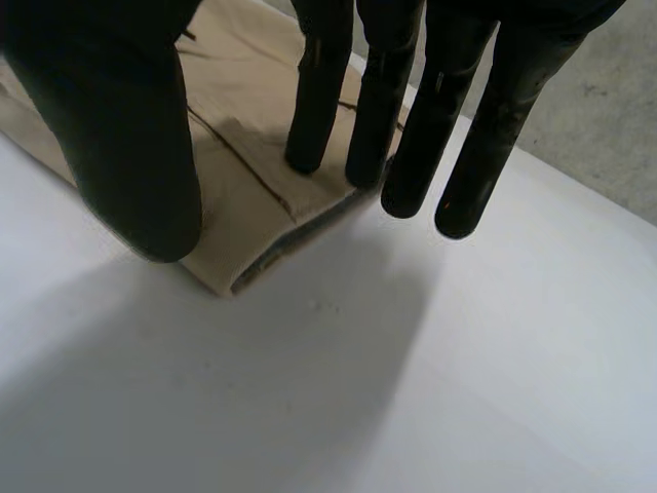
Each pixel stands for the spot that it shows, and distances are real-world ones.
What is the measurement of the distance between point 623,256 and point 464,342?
299mm

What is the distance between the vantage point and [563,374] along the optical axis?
0.198m

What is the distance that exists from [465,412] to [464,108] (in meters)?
0.540

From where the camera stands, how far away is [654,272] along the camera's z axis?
386mm

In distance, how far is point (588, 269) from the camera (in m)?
0.305

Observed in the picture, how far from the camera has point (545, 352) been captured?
0.203 meters

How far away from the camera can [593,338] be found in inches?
9.00

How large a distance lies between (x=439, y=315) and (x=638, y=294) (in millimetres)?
228

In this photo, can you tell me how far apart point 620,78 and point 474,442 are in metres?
0.570

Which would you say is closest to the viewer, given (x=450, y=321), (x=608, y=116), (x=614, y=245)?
(x=450, y=321)

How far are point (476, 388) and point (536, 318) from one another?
7.5 centimetres

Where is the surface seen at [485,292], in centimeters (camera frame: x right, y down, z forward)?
(8.6, 2.6, 21.7)

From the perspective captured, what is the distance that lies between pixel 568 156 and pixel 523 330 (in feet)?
1.557

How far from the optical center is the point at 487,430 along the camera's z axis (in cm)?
15.7

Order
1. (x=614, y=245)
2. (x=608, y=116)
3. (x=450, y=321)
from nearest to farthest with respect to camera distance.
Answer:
(x=450, y=321), (x=614, y=245), (x=608, y=116)

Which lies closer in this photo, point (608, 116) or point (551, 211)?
point (551, 211)

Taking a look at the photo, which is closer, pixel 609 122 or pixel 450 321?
pixel 450 321

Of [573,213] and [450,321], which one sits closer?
[450,321]

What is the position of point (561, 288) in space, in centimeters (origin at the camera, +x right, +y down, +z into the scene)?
(15.0, 2.9, 25.6)

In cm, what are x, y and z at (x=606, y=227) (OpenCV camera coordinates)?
(31.2, -1.7, 44.5)

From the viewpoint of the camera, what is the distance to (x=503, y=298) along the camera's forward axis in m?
0.218

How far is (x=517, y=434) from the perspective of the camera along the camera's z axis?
163 millimetres

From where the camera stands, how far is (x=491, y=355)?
0.185 metres
